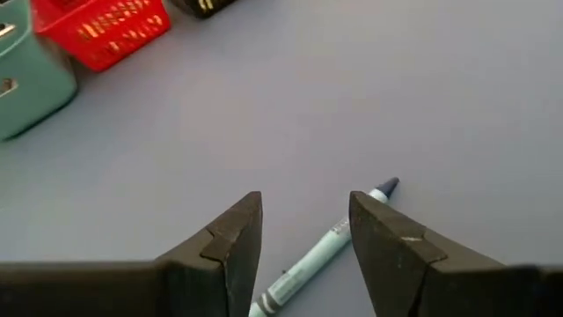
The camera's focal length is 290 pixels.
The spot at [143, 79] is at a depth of 260 millimeters.
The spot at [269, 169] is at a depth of 162 millimeters.
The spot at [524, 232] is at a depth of 109 millimeters.
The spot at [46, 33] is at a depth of 237 millimeters.
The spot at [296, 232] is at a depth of 136 millimeters.
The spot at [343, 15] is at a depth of 224 millimeters.
